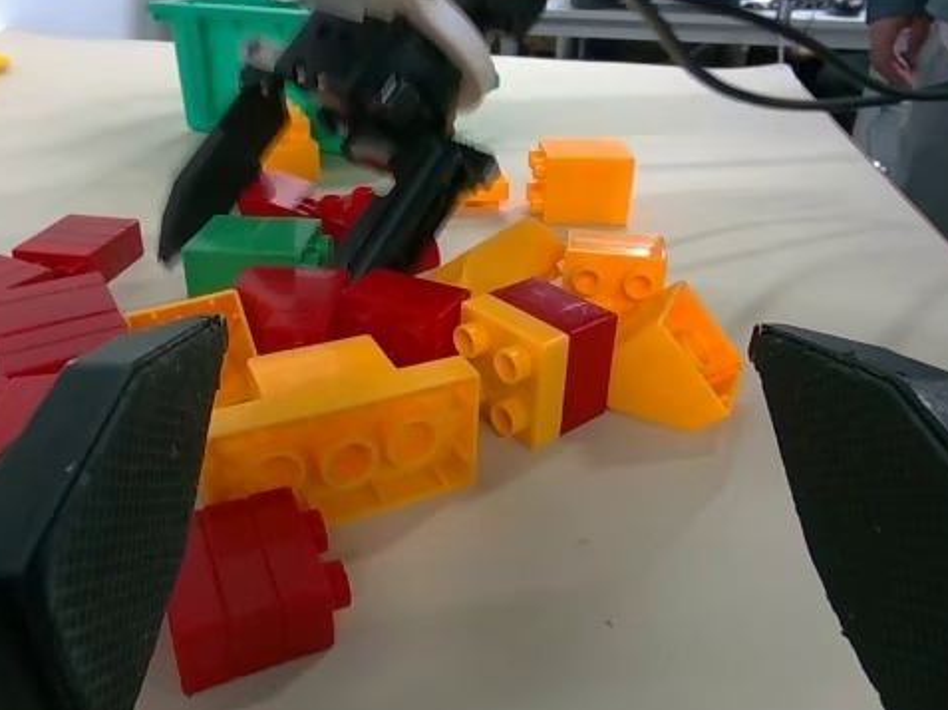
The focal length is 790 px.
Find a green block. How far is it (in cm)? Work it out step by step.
Location: (239, 243)
Endpoints: (184, 262), (321, 228)
Apparent size = √((321 - 184)² + (262 - 228)²) = 141 px
Real size ≈ 4.5 cm
Distance = focal length × real size / apparent size = 790 × 4.5 / 141 = 25.2 cm
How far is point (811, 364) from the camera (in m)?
0.089
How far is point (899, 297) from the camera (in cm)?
30.8
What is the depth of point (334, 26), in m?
0.251
